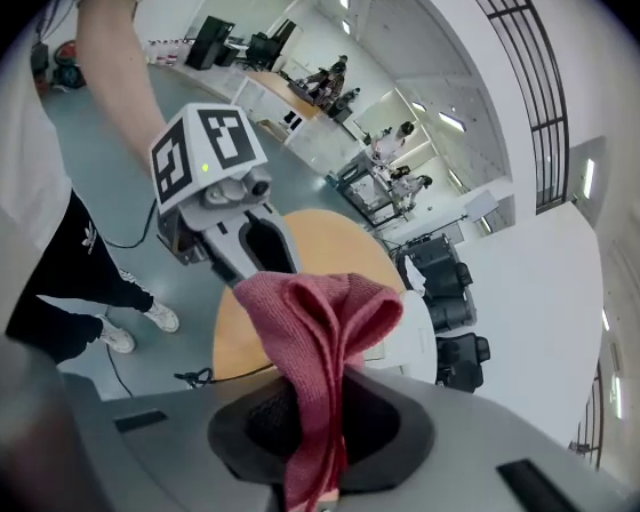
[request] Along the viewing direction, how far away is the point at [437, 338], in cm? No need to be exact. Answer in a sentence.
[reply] The distance from the camera to the point at [437, 338] is 197 cm.
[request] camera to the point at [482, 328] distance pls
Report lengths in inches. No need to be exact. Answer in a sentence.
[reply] The camera is separated from the point at [482, 328] by 74 in.
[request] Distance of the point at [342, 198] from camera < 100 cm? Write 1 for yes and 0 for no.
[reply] 0
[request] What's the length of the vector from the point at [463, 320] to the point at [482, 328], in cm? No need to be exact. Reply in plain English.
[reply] Straight-line distance, the point at [463, 320] to the point at [482, 328]: 66 cm.
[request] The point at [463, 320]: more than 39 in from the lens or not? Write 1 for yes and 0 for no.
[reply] 1
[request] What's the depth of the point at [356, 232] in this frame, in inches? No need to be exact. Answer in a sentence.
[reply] The distance from the camera to the point at [356, 232] is 29 in.
